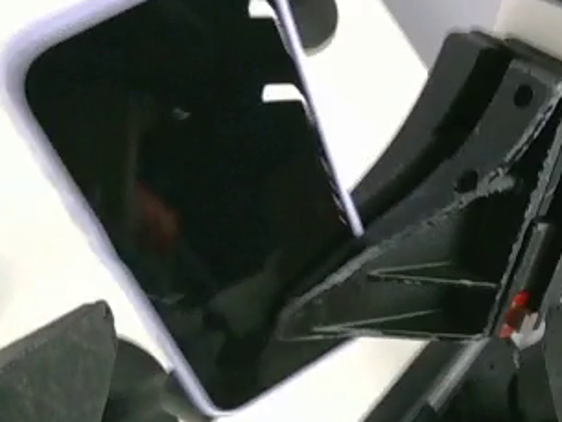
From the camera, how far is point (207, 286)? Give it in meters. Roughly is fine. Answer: Estimated at 0.22 m.
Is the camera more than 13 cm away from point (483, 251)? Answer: Yes.
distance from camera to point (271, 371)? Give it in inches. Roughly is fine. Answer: The depth is 10 in.
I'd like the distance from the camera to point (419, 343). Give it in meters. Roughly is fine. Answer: The camera is 0.66 m from point (419, 343).
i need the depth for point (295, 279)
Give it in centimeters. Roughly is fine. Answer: Depth: 24 cm.
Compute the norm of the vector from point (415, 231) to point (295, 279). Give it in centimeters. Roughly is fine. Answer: Approximately 4 cm.
